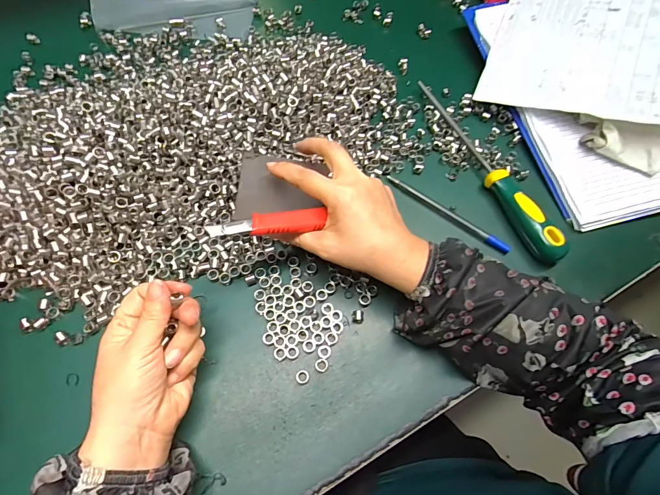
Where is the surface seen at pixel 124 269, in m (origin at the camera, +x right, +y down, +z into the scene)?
(-0.184, 0.020, 0.334)

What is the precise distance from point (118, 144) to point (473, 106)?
15.23 inches

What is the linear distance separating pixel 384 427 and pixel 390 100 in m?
0.351

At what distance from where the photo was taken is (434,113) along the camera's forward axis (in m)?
0.437

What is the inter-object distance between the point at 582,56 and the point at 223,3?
448 millimetres

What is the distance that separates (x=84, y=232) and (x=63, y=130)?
10.7 cm

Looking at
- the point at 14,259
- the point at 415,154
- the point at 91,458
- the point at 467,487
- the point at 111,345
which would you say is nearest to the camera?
the point at 91,458

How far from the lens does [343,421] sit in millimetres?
301

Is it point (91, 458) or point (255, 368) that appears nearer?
point (91, 458)

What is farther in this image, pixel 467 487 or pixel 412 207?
pixel 412 207

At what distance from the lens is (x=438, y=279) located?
284 mm

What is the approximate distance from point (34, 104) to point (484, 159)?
49.4cm

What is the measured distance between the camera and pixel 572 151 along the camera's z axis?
426 mm

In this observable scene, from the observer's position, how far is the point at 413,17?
1.703 feet

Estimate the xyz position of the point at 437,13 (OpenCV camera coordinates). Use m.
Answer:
(0.150, -0.328, 0.523)

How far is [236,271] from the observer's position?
342 millimetres

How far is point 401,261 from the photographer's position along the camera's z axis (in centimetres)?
29.1

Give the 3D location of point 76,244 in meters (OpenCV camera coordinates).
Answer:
(-0.224, -0.003, 0.329)

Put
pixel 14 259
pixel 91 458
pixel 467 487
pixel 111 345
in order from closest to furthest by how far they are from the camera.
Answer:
pixel 91 458 → pixel 111 345 → pixel 467 487 → pixel 14 259

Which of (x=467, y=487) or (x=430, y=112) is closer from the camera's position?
(x=467, y=487)

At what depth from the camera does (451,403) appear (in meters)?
0.310

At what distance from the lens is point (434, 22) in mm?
515

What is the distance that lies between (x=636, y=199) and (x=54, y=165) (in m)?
0.649
